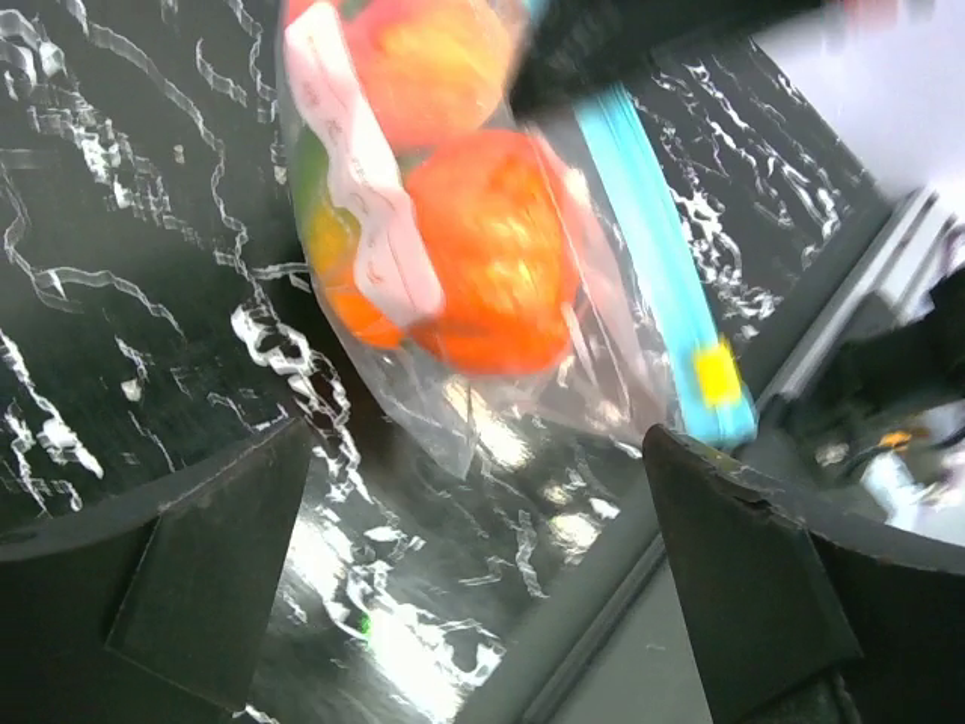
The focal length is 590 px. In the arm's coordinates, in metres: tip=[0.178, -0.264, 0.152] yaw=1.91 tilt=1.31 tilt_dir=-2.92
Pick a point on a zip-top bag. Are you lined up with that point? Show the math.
Zip-top bag: at (504, 272)
Spot straight below the gripper: (355, 523)
Offset right in the image ≈ 0.006 m
Offset up in the image ≈ 0.050 m
Image right, in the arm's axes = (cos(yaw), sin(yaw)) = (cos(1.91), sin(1.91)) = (-0.333, 0.943)
Image up, in the arm's axes = (-sin(yaw), cos(yaw)) = (-0.943, -0.333)
Move = offset right × image right + offset up × image up = 0.006 × (-0.333, 0.943) + 0.050 × (-0.943, -0.333) = (-0.049, -0.011) m
Target = tip + move = (0.178, -0.264) + (-0.049, -0.011) = (0.129, -0.275) m
Distance to move = √((-0.049)² + (-0.011)²) = 0.050 m
Lined up (within 0.02 m)? 0.050 ≥ 0.02, so no
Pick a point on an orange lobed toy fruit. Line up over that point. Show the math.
Orange lobed toy fruit: at (430, 59)
Spot straight below the gripper: (355, 523)
Offset right in the image ≈ -0.022 m (measured parallel to the ground, though from here the point appears right of the landing spot)
Offset up in the image ≈ 0.112 m
Image right, in the arm's axes = (cos(yaw), sin(yaw)) = (cos(1.91), sin(1.91)) = (-0.333, 0.943)
Image up, in the arm's axes = (-sin(yaw), cos(yaw)) = (-0.943, -0.333)
Move = offset right × image right + offset up × image up = -0.022 × (-0.333, 0.943) + 0.112 × (-0.943, -0.333) = (-0.098, -0.058) m
Target = tip + move = (0.178, -0.264) + (-0.098, -0.058) = (0.080, -0.322) m
Distance to move = √((-0.098)² + (-0.058)²) = 0.114 m
Already lined up (within 0.02 m)? 0.114 ≥ 0.02, so no
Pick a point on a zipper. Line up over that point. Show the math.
Zipper: at (628, 166)
Spot straight below the gripper: (355, 523)
Offset right in the image ≈ 0.028 m
Offset up in the image ≈ 0.071 m
Image right, in the arm's axes = (cos(yaw), sin(yaw)) = (cos(1.91), sin(1.91)) = (-0.333, 0.943)
Image up, in the arm's axes = (-sin(yaw), cos(yaw)) = (-0.943, -0.333)
Move = offset right × image right + offset up × image up = 0.028 × (-0.333, 0.943) + 0.071 × (-0.943, -0.333) = (-0.076, 0.003) m
Target = tip + move = (0.178, -0.264) + (-0.076, 0.003) = (0.102, -0.261) m
Distance to move = √((-0.076)² + 0.003²) = 0.076 m
Already lined up (within 0.02 m)? 0.076 ≥ 0.02, so no
